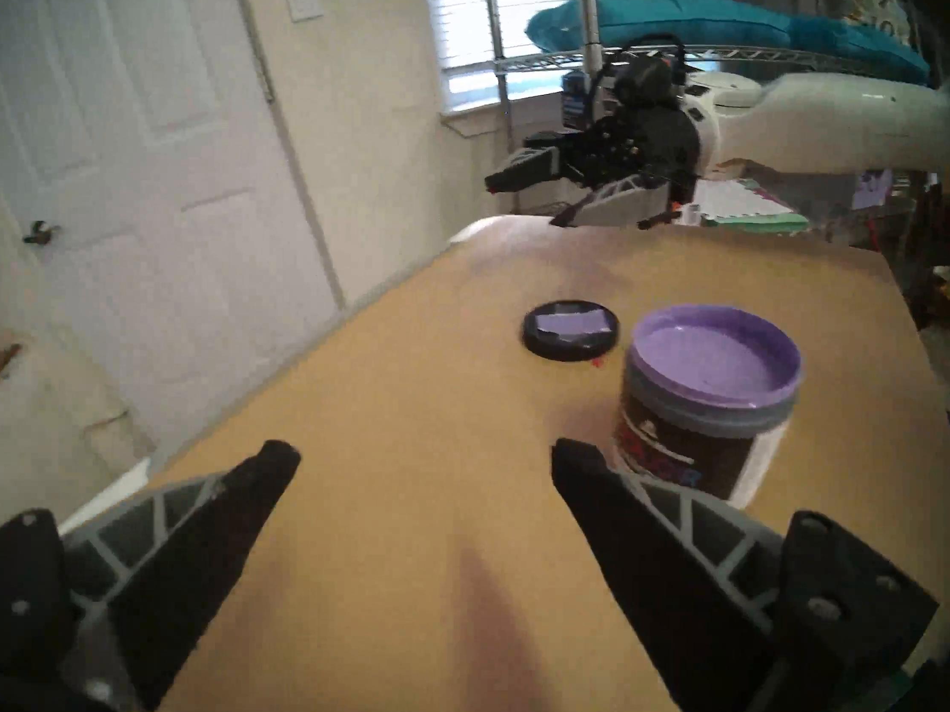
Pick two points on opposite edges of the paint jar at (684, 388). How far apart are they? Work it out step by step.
Actual size ≈ 6.6 cm
Edges: (624, 367), (786, 425)
Apparent size = √((786 − 624)² + (425 − 367)²) = 172 px
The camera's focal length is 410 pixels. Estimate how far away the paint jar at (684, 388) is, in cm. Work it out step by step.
Depth = focal length × actual size / apparent size = 410 × 6.6 / 172 = 15.7 cm
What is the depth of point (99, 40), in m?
0.78
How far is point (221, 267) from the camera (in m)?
1.16
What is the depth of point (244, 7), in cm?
81.4
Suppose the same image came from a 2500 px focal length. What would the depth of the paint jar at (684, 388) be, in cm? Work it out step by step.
Depth = focal length × actual size / apparent size = 2500 × 6.6 / 172 = 95.9 cm
